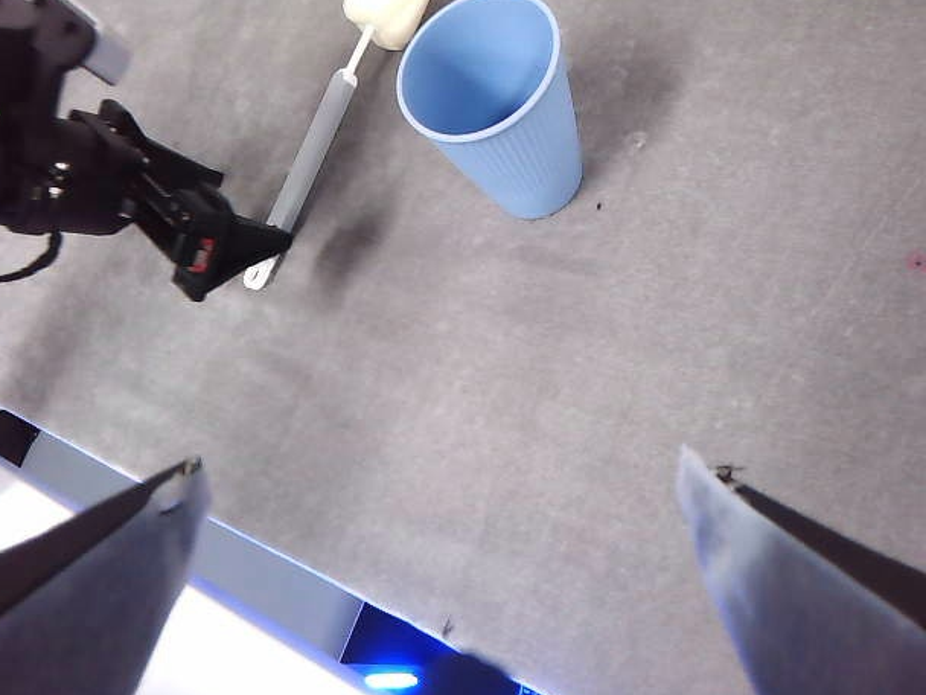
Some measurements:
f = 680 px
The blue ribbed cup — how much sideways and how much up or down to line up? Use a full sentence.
The in-plane displacement between the gripper axis and the blue ribbed cup amounts to 20 millimeters right and 67 millimeters up.
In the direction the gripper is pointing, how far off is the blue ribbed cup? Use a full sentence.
The gripper's remaining advance to be level with the blue ribbed cup is 286 millimeters.
